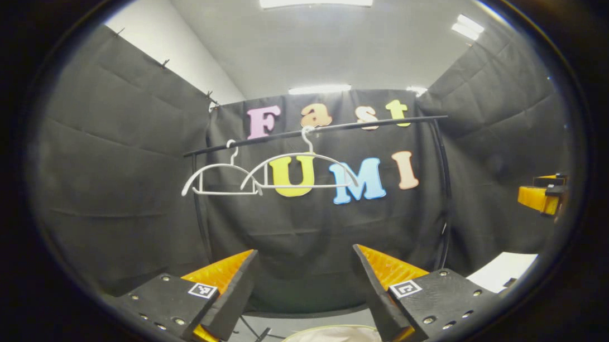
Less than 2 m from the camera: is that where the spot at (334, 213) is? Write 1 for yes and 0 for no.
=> 1
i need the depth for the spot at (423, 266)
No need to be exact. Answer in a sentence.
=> The photo places the spot at (423, 266) at a depth of 0.8 m.
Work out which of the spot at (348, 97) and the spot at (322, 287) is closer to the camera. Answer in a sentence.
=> The nearer to the camera, of the spot at (348, 97) and the spot at (322, 287), is the spot at (322, 287).
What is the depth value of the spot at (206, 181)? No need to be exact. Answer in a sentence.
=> The spot at (206, 181) lies at roughly 1.2 m from the camera.
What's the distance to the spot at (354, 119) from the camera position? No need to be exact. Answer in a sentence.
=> Looking through the camera, the spot at (354, 119) is about 1.3 m away.
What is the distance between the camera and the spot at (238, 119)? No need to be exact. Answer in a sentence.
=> From the lens, the spot at (238, 119) is about 1.4 m away.
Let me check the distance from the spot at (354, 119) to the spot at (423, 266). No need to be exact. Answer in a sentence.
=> The Euclidean distance from the spot at (354, 119) to the spot at (423, 266) measures 1.4 m.
